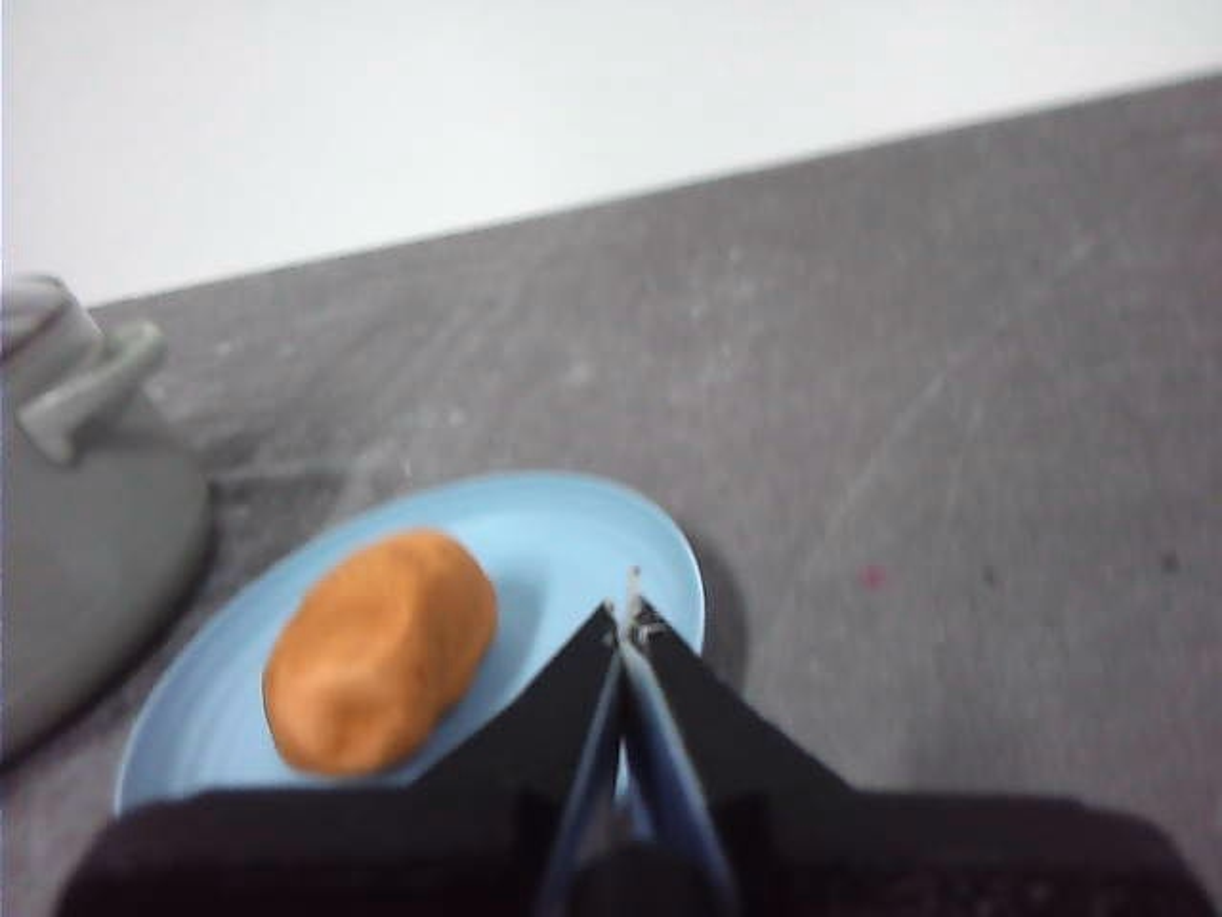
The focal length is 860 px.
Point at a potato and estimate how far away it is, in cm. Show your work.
Pixel: (379, 652)
Opposite edges: (285, 759), (467, 550)
Apparent size = √((467 − 285)² + (759 − 550)²) = 277 px
True size ≈ 8.4 cm
Depth = focal length × true size / apparent size = 860 × 8.4 / 277 = 26.1 cm
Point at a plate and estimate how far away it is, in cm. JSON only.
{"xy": [575, 537], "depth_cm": 35.0}
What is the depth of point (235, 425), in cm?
55.6
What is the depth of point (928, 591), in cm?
28.6
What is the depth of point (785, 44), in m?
0.675
